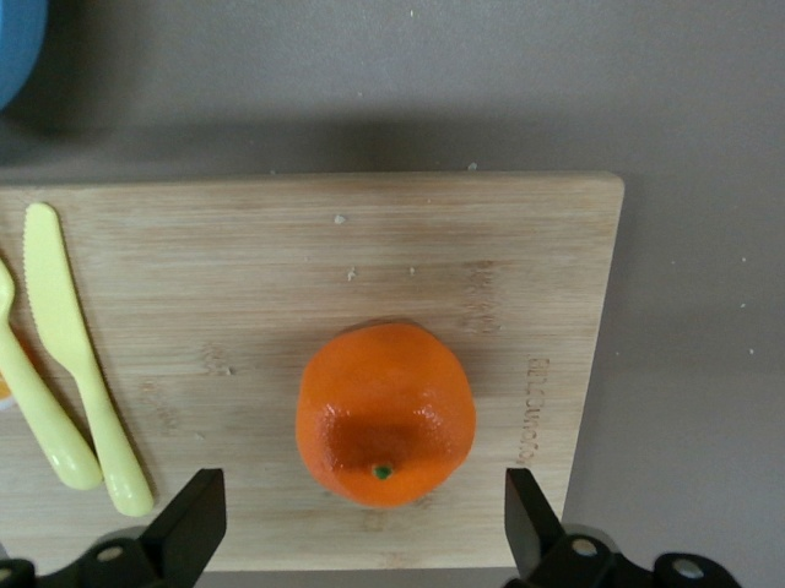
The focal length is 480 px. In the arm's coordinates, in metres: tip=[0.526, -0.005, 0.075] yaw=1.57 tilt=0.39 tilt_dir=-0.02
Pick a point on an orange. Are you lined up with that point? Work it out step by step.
Orange: at (385, 407)
Spot straight below the gripper: (368, 457)
Offset right in the image ~ 0.006 m
Offset up in the image ~ 0.018 m
Image right, in the arm's axes = (cos(yaw), sin(yaw)) = (cos(1.57), sin(1.57)) = (0.001, 1.000)
Image up, in the arm's axes = (-sin(yaw), cos(yaw)) = (-1.000, 0.001)
Move = offset right * image right + offset up * image up = 0.006 * (0.001, 1.000) + 0.018 * (-1.000, 0.001) = (-0.018, 0.006) m
New position = tip + move = (0.526, -0.005) + (-0.018, 0.006) = (0.508, 0.001) m
Distance to move = sqrt((-0.018)**2 + 0.006**2) = 0.019 m
Lined up (within 0.02 m)? 0.019 < 0.02, so yes
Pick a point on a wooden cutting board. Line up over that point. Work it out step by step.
Wooden cutting board: at (214, 284)
Spot straight below the gripper: (368, 457)
Offset right in the image ~ -0.069 m
Offset up in the image ~ 0.042 m
Image right, in the arm's axes = (cos(yaw), sin(yaw)) = (cos(1.57), sin(1.57)) = (0.001, 1.000)
Image up, in the arm's axes = (-sin(yaw), cos(yaw)) = (-1.000, 0.001)
Move = offset right * image right + offset up * image up = -0.069 * (0.001, 1.000) + 0.042 * (-1.000, 0.001) = (-0.042, -0.069) m
New position = tip + move = (0.526, -0.005) + (-0.042, -0.069) = (0.484, -0.074) m
Distance to move = sqrt((-0.042)**2 + (-0.069)**2) = 0.081 m
Lined up to begin with (within 0.02 m)? 0.081 >= 0.02, so no
